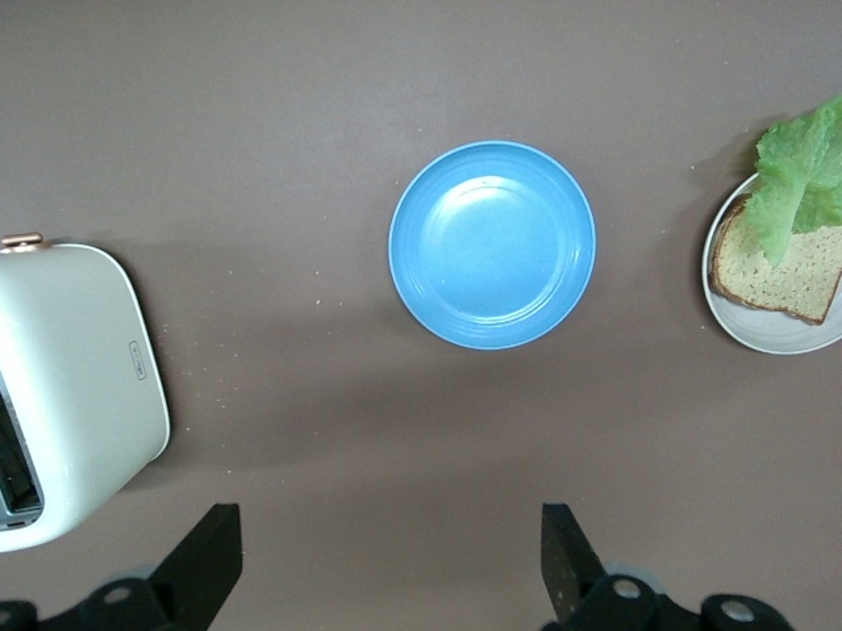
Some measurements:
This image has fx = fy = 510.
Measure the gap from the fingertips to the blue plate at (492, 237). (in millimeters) 374
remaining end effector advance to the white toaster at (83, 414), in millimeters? 229
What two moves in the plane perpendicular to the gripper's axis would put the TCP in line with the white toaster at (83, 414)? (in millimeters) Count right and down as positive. [-258, 31]
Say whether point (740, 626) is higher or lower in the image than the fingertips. lower
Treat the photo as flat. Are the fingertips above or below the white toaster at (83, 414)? below
